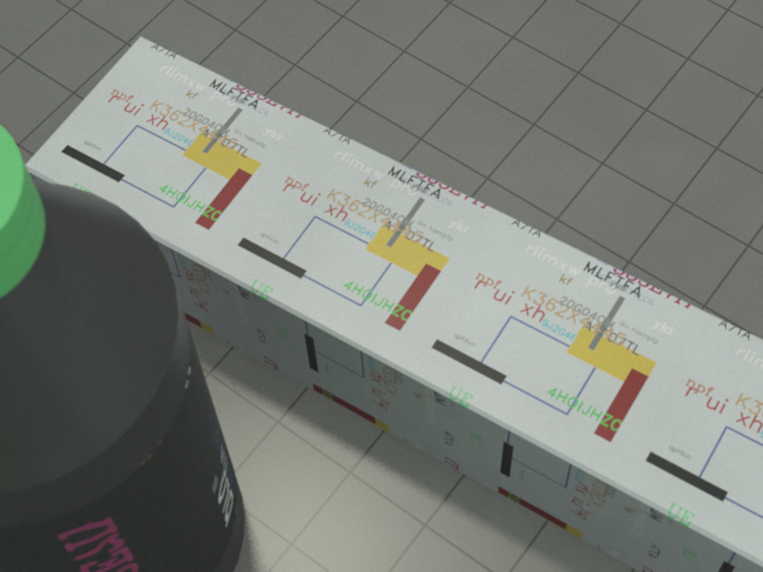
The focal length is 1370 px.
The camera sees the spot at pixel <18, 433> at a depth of 21.7 cm.
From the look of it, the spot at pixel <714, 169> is 36.8 cm from the camera.
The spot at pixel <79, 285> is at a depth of 21.8 cm.
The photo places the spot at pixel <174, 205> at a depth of 32.1 cm.
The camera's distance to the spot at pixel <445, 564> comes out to 31.5 cm.
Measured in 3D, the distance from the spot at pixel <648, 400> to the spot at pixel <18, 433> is 13.7 cm.
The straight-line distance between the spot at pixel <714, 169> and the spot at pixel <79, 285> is 20.5 cm.
